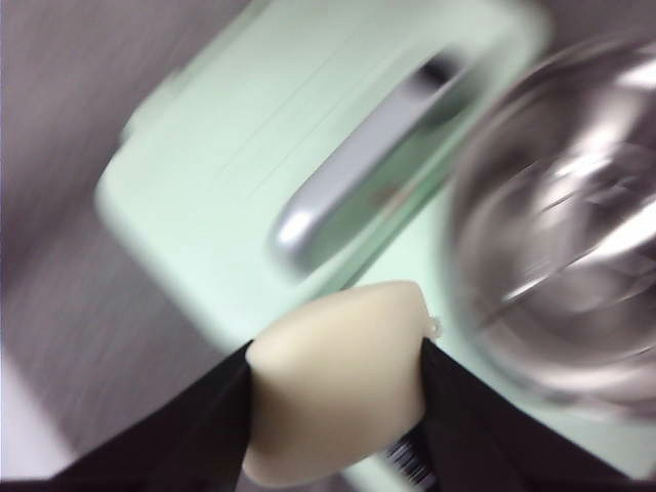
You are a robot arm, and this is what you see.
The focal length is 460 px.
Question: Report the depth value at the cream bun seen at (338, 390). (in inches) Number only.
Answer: 3.9

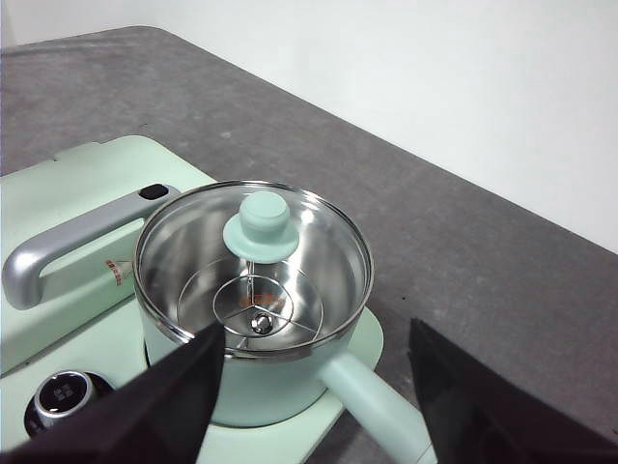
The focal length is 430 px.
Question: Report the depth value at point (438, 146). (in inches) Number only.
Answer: 27.7

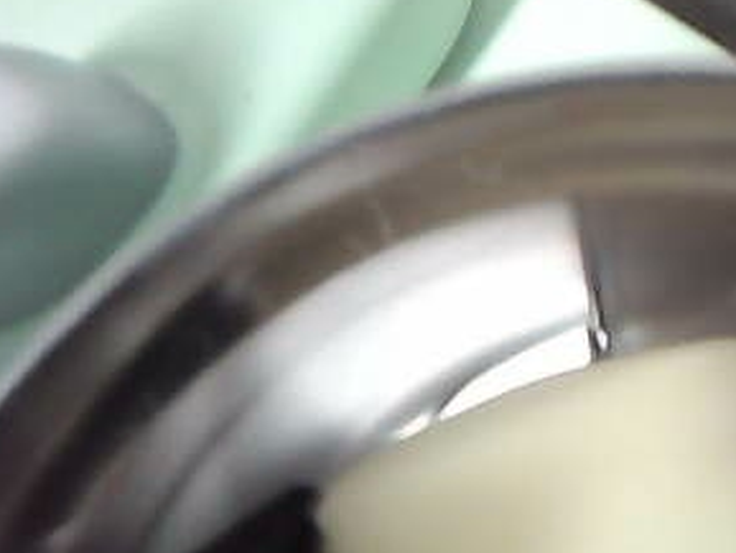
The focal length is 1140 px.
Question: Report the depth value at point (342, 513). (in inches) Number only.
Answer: 4.5

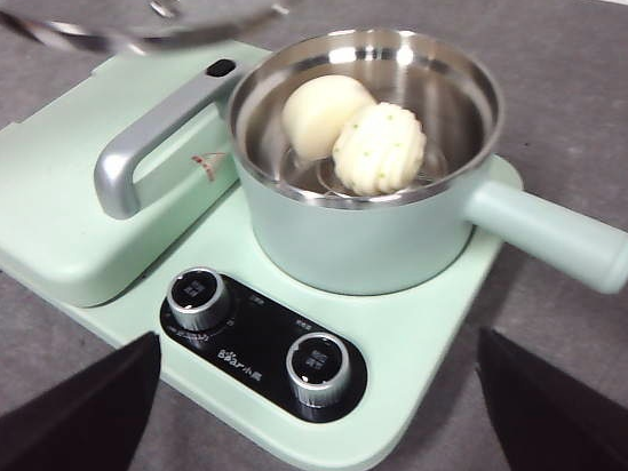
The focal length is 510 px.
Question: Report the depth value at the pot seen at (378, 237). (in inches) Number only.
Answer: 10.7

